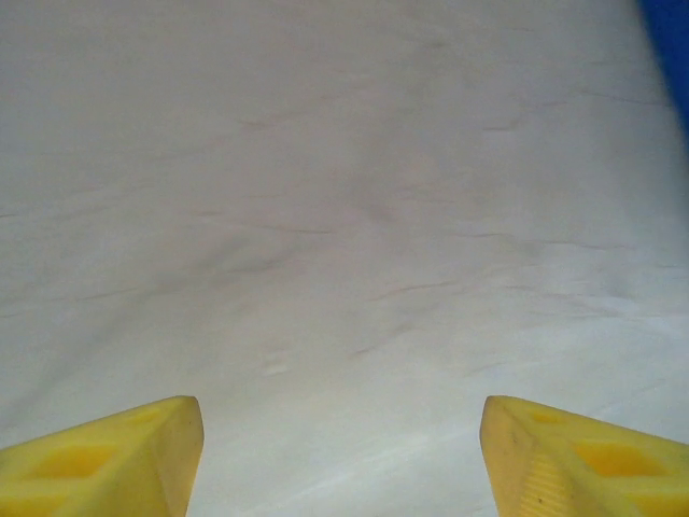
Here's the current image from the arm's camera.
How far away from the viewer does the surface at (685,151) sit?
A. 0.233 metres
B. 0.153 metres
A. 0.233 metres

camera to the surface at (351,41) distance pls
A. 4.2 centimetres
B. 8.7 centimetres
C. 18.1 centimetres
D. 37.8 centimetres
C. 18.1 centimetres

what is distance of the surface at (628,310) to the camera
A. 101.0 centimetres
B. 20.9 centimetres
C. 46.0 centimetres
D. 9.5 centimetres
B. 20.9 centimetres

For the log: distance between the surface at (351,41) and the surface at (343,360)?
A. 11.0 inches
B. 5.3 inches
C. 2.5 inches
B. 5.3 inches

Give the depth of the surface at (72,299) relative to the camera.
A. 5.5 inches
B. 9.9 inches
A. 5.5 inches

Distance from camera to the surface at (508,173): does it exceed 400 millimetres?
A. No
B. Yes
A. No

